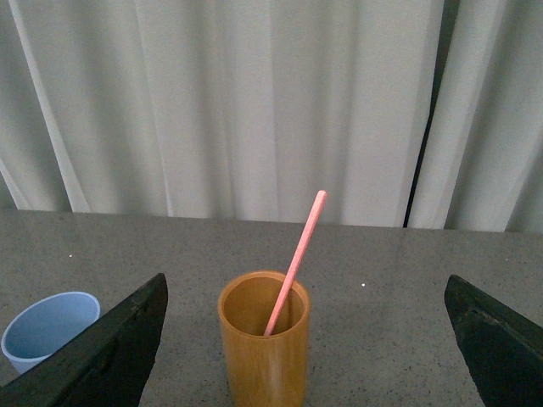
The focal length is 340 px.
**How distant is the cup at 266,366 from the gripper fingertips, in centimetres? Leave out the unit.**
20.7

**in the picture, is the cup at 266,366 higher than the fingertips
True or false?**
False.

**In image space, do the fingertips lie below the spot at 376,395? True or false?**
False.

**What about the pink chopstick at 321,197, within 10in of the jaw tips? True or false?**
True.

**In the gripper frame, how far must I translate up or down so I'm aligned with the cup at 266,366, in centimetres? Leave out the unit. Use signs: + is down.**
18.2

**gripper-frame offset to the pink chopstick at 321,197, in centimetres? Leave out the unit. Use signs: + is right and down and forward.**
(3.2, 6.2, 16.9)

